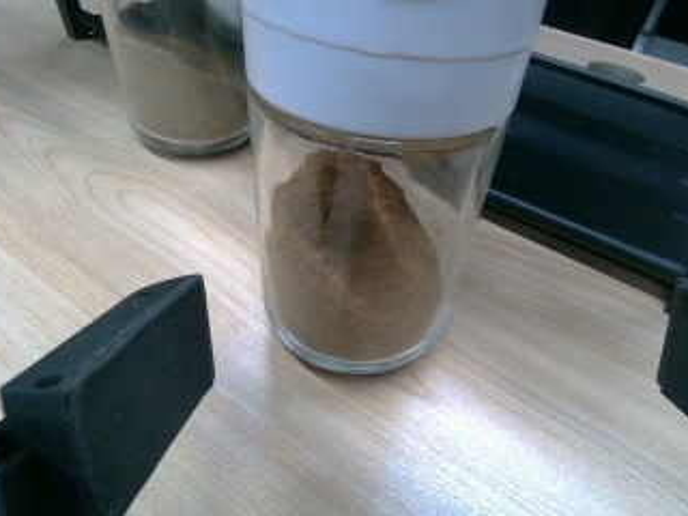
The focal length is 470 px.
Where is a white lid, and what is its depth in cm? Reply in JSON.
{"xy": [394, 69], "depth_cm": 7.6}
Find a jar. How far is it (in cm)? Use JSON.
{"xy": [173, 37], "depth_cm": 18.0}
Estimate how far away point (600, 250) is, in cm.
19.4
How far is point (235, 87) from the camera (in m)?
0.204
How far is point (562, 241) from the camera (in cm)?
20.7
